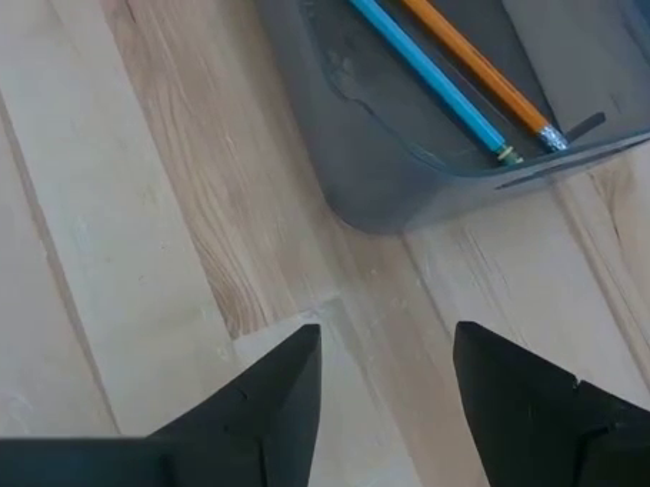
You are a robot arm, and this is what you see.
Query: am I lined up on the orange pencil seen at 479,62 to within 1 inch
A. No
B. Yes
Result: A
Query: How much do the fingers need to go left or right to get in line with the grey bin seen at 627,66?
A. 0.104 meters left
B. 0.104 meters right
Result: B
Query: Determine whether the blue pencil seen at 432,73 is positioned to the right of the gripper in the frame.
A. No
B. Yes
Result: B
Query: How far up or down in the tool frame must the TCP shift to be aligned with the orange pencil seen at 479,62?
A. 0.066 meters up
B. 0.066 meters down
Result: A
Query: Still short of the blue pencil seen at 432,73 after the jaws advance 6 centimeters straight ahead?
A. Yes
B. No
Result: A
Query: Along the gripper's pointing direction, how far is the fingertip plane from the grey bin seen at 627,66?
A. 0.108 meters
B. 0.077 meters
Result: A
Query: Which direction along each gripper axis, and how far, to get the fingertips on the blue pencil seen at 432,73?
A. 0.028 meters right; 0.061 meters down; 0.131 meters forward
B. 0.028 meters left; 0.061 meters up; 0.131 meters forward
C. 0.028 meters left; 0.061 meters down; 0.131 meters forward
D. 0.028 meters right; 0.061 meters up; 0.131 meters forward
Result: D
